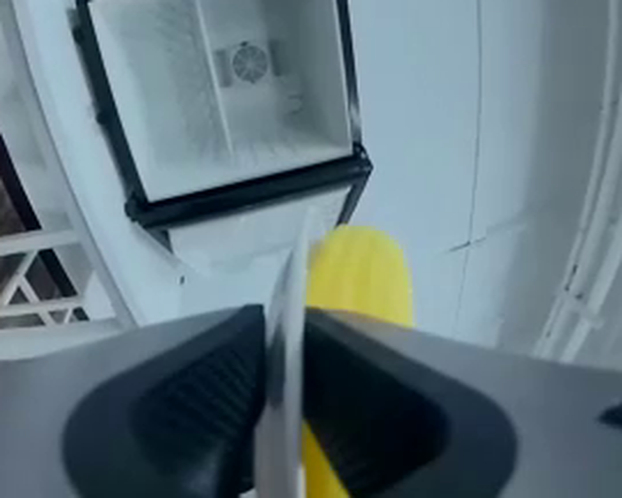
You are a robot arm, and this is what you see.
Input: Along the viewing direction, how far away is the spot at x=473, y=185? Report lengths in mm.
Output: The spot at x=473, y=185 appears at a camera distance of 1717 millimetres.
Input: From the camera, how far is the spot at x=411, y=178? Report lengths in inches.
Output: The z-distance from the camera to the spot at x=411, y=178 is 62 inches.
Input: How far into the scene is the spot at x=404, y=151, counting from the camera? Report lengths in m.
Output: The camera is separated from the spot at x=404, y=151 by 1.49 metres.
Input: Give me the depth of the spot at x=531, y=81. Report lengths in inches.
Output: The spot at x=531, y=81 has a depth from the camera of 57 inches.
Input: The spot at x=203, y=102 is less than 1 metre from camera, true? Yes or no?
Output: Yes.
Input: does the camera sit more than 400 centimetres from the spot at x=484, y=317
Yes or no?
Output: No.
